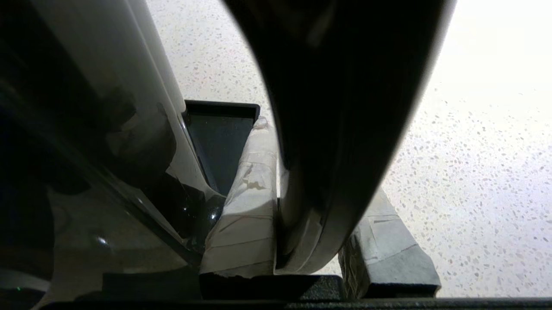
Compute the depth of the spot at pixel (497, 270) in camera coordinates.
20.4 cm.
Compute the depth of the spot at pixel (229, 125) in camera coordinates.
24.1 cm.
Compute the depth of the spot at pixel (188, 42) in camera coordinates.
29.2 cm.
Compute the depth of the spot at pixel (229, 137) in camera coordinates.
23.6 cm.
Compute the depth of the spot at pixel (502, 289) in camera coordinates.
19.9 cm.
Compute the depth of the spot at pixel (503, 283) in camera coordinates.
20.0 cm.
